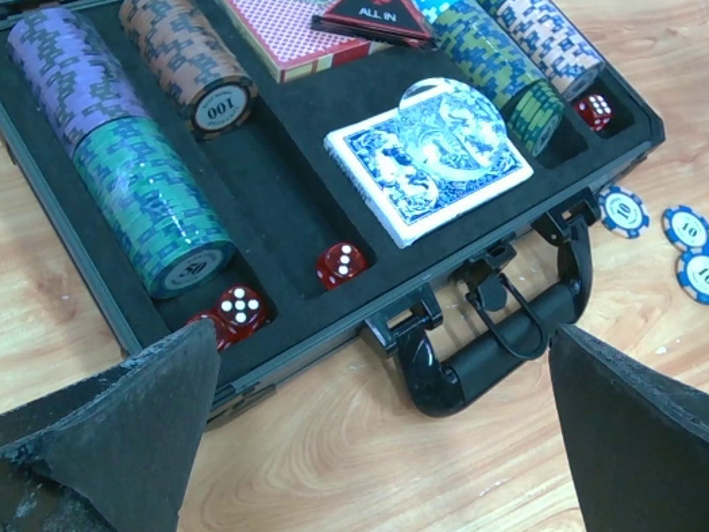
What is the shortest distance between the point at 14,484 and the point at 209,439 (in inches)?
8.01

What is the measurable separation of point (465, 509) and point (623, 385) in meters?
0.195

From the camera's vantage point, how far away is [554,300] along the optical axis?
12.22 inches

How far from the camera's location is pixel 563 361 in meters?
0.136

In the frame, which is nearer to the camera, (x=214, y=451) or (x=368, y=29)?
(x=214, y=451)

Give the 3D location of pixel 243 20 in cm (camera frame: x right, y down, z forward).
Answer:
(-5.6, -12.4, 29.9)

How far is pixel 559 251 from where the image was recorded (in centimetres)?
31.9

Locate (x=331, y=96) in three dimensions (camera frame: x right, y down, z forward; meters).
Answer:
(-0.011, -0.086, 0.299)

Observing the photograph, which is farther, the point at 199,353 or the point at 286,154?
the point at 286,154

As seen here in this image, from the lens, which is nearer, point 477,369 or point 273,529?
point 273,529

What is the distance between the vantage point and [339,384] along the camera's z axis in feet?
0.943

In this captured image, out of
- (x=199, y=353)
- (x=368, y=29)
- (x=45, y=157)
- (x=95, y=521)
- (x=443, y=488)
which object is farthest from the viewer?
(x=368, y=29)

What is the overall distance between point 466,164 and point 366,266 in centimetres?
7.3

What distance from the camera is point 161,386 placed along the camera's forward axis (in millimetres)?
113

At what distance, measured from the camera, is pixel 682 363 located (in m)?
0.339

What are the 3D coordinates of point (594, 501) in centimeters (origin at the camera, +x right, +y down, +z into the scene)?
(4.9, 4.8, 11.6)

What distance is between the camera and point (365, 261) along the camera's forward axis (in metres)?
0.267

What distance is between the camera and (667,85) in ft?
1.508

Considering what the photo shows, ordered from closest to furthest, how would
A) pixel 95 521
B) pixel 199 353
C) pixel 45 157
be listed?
pixel 95 521
pixel 199 353
pixel 45 157

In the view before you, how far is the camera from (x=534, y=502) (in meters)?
0.282

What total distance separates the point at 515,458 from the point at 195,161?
0.692ft

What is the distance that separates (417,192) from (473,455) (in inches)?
5.23

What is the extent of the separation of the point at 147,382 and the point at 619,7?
20.88 inches
